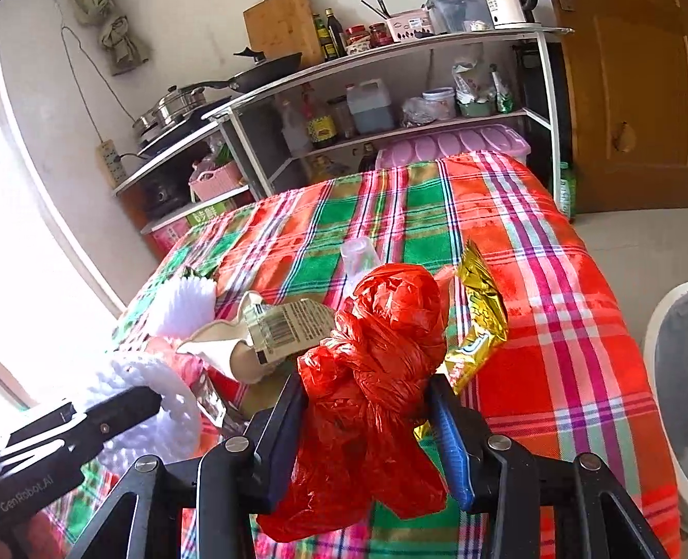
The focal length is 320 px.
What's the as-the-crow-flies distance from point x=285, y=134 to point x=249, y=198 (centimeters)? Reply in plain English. The real-world distance between point x=285, y=134 and point x=249, y=198 is approximately 29.7cm.
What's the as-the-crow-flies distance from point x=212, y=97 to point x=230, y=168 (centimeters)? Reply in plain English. The real-world distance between point x=212, y=97 and point x=230, y=168 is approximately 45.7cm.
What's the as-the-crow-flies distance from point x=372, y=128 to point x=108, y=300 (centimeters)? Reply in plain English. The real-world distance between point x=372, y=128 and point x=108, y=300 is approximately 133.8cm.
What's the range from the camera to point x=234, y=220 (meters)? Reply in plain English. From the viewpoint of this photo, point x=234, y=220 is 0.497m away.
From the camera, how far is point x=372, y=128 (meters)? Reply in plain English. The range from the camera to point x=372, y=128 is 1.140m.
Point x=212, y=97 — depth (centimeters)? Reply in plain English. From where the picture was taken, point x=212, y=97 is about 112.8cm away.
